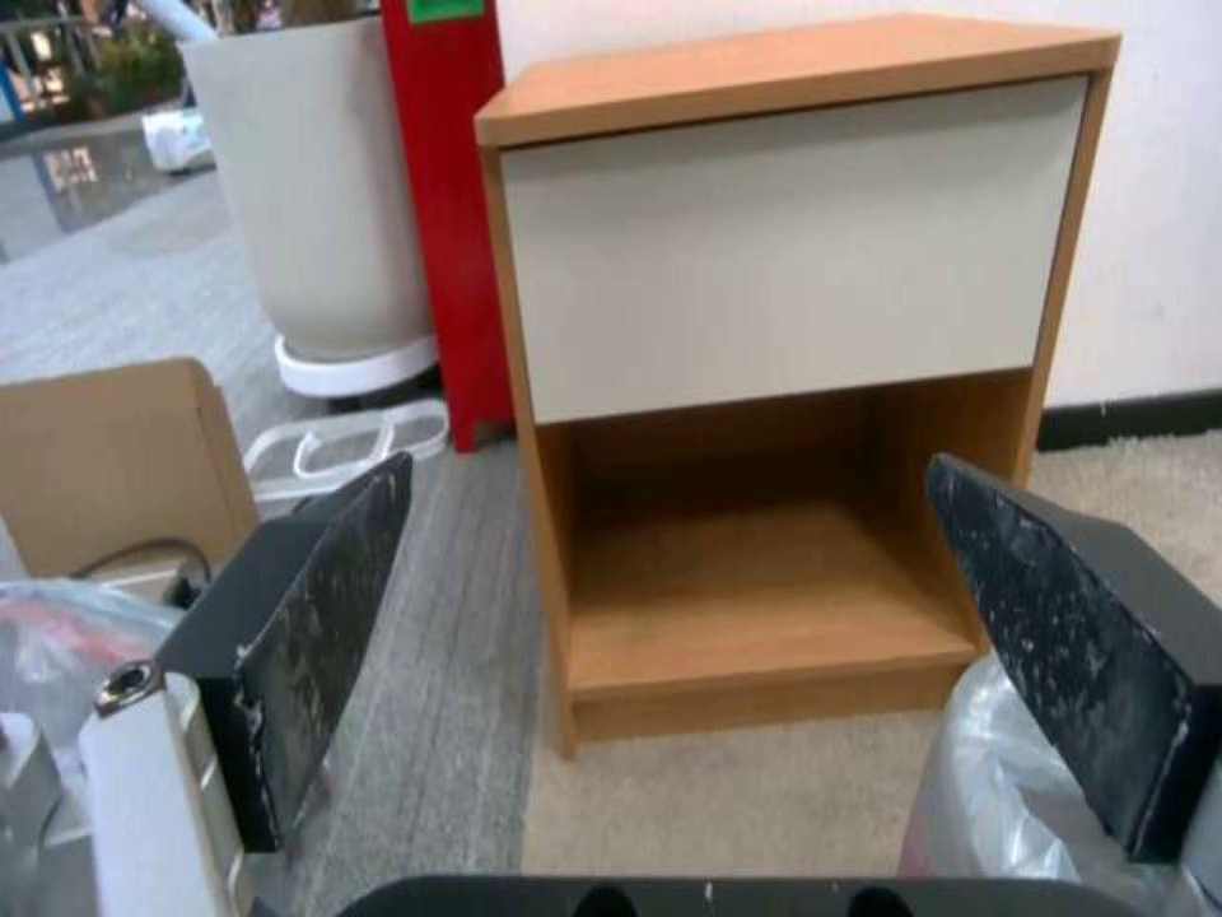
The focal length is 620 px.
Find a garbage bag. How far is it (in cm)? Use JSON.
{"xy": [1006, 789], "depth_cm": 23.1}
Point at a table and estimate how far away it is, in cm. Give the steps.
Position in the image: (788, 256)
Endpoints: (516, 413), (1055, 345)
Size in the image = √((1055 − 516)² + (413 − 345)²) = 543 px
Real size ≈ 38.4 cm
Depth = focal length × real size ÷ size in the image = 620 × 38.4 ÷ 543 = 43.8 cm
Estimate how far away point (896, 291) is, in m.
0.420
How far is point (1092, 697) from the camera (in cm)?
8.5
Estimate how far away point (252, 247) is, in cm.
99.3
